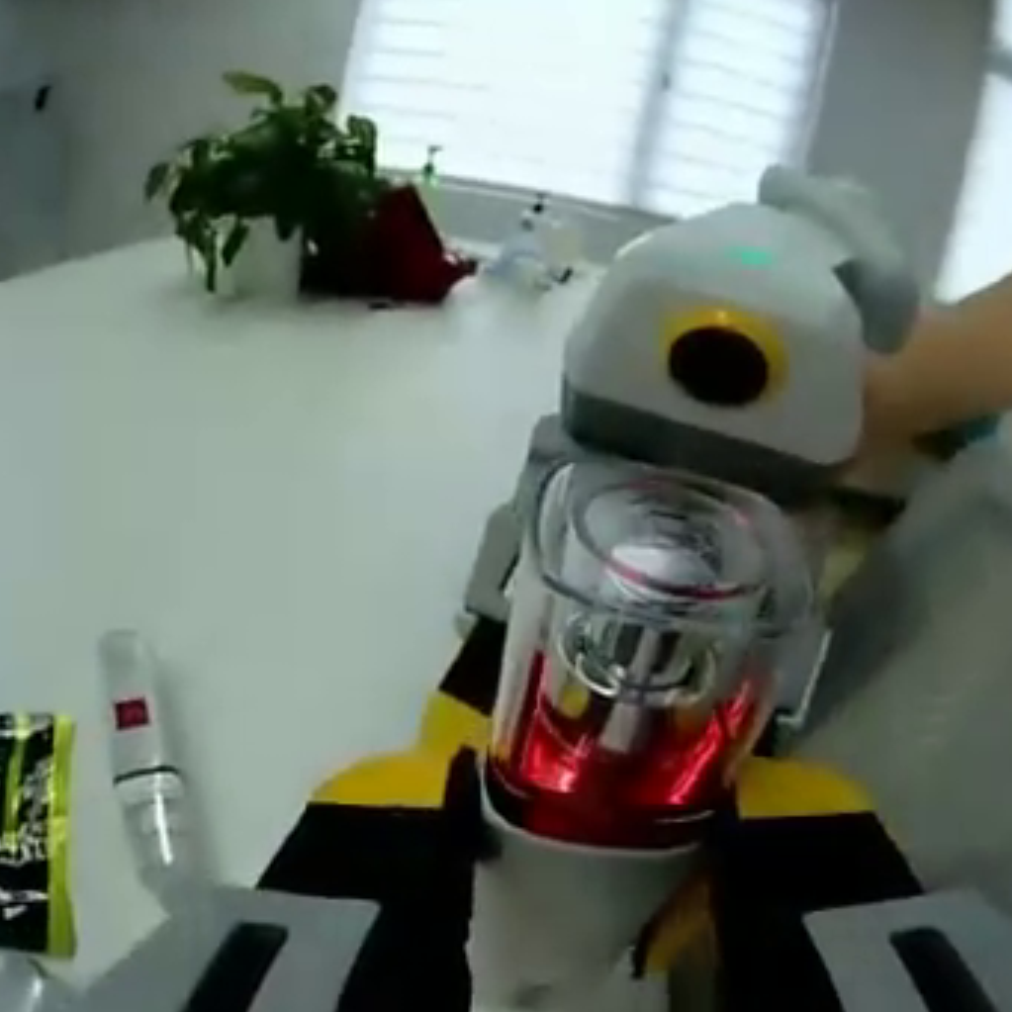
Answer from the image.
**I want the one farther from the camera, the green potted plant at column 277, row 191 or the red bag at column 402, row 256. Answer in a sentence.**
The red bag is the farther one.

